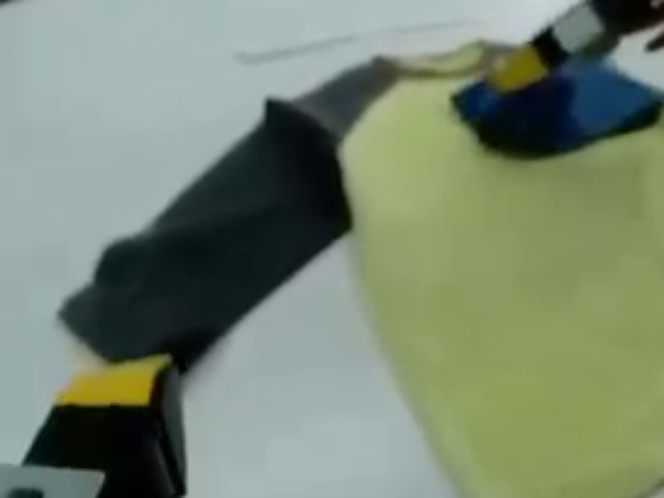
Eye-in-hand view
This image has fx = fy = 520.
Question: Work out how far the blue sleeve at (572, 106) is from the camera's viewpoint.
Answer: 0.392 metres

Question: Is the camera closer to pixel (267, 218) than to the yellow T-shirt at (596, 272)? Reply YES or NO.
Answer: NO

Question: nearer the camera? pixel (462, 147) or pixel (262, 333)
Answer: pixel (262, 333)

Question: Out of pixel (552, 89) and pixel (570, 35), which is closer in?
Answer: pixel (570, 35)

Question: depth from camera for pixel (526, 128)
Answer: 0.373 metres

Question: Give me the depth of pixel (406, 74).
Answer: 0.463 metres

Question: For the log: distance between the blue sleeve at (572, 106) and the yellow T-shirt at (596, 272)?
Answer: 0.188 metres

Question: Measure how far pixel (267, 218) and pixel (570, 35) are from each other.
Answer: 0.229 metres

